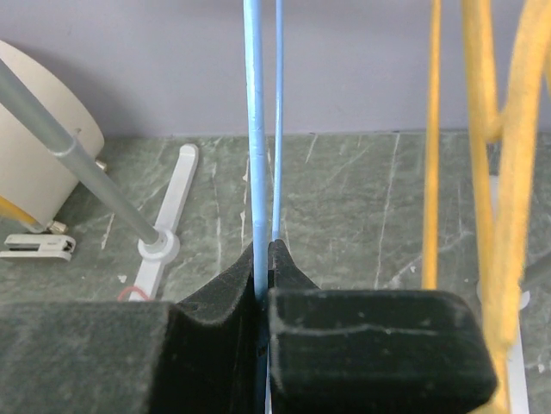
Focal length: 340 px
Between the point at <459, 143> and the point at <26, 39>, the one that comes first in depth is the point at <26, 39>.
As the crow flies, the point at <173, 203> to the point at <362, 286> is 0.323 m.
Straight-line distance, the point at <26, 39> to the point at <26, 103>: 0.308 m.
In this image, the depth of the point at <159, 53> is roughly 0.490 m.
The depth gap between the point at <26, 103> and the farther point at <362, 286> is 0.235 m.
